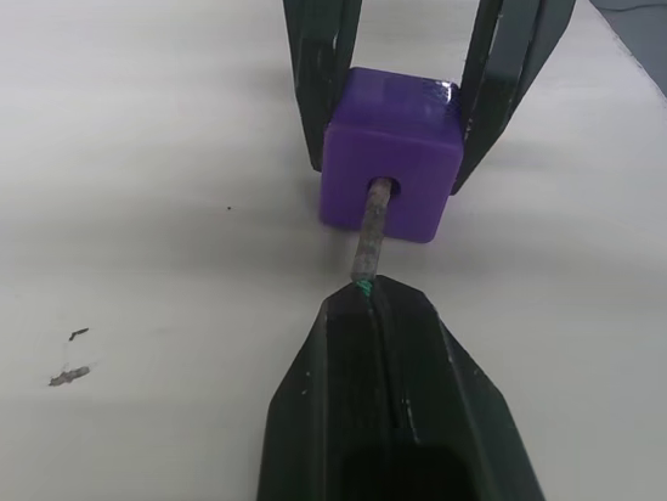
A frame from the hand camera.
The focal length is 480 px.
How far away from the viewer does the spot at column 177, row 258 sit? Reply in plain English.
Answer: The spot at column 177, row 258 lies at roughly 11.3 centimeters from the camera.
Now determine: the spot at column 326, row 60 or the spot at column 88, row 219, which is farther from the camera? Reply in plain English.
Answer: Between the spot at column 88, row 219 and the spot at column 326, row 60, the one that lies farther from the camera is the spot at column 88, row 219.
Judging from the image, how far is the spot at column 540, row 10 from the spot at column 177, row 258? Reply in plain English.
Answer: In the real scene, the spot at column 540, row 10 and the spot at column 177, row 258 are separated by 9.3 centimeters, point to point.
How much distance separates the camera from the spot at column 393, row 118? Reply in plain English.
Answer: The spot at column 393, row 118 appears at a camera distance of 10.4 centimeters.
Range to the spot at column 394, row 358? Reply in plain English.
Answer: Judging by eye, the spot at column 394, row 358 is 6.9 centimeters from the camera.
